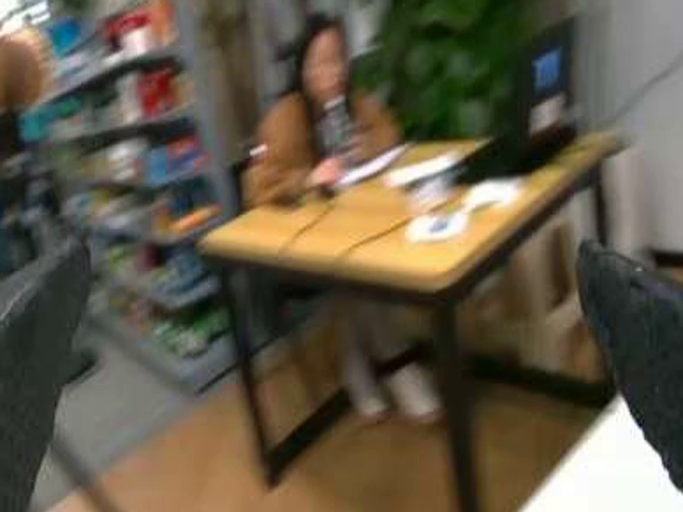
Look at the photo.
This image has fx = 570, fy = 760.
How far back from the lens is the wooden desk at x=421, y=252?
Approximately 1.29 meters.
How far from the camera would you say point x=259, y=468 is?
Close to 2.13 meters.
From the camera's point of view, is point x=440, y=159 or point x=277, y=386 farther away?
Point x=277, y=386.
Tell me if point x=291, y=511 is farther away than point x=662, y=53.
no
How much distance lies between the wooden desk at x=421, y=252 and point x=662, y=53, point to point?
Close to 1.74 meters.
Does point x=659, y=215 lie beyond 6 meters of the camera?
no
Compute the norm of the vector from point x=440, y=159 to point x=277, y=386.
It comes to 1.15 meters.
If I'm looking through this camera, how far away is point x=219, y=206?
2.72 meters, roughly.
